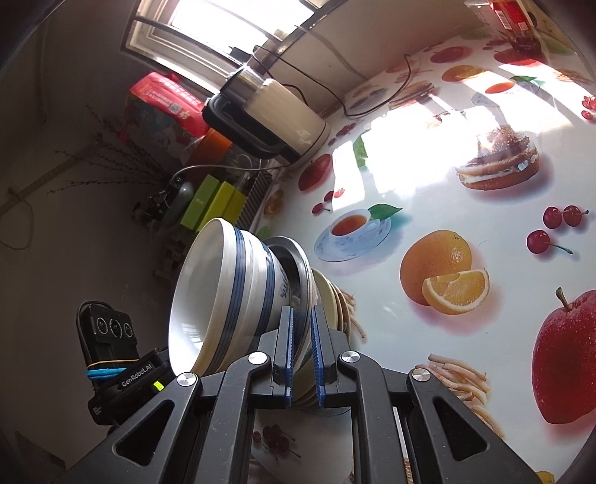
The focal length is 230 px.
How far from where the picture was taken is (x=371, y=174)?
10.72 inches

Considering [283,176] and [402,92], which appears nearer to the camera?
[402,92]

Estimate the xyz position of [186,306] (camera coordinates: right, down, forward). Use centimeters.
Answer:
(-9.3, 4.5, 17.1)

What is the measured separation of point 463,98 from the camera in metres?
0.186

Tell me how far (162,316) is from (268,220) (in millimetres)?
856

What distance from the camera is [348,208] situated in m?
0.279

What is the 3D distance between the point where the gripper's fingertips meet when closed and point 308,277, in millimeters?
23

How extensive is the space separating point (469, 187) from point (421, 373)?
17.5 centimetres

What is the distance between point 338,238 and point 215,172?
18.60 inches

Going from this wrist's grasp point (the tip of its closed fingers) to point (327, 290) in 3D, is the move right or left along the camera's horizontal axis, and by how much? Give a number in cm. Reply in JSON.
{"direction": "right", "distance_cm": 2.5}

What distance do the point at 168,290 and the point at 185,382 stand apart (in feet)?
3.582

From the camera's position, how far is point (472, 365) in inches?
4.04

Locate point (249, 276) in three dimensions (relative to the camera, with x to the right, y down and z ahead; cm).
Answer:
(-2.4, 1.2, 11.2)

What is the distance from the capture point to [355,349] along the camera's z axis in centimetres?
18.3

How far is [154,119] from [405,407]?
0.779 meters

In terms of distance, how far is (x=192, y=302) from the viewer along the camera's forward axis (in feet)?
0.563

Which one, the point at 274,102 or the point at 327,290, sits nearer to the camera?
the point at 327,290

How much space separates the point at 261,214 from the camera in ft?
1.638

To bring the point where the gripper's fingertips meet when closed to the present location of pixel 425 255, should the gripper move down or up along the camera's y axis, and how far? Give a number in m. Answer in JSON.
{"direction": "up", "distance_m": 0.034}

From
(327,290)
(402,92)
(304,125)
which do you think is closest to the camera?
(327,290)

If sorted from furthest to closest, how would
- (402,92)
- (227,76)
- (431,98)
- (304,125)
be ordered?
(227,76) > (304,125) > (402,92) > (431,98)

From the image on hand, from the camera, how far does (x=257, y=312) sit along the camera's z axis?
0.111 meters

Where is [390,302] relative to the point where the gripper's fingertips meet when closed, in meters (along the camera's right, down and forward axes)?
(0.077, 0.006, 0.049)

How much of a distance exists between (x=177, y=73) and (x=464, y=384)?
2.999 ft

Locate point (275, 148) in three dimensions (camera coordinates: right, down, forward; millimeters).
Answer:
(-43, -196, 399)

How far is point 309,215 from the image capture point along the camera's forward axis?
34.2 centimetres
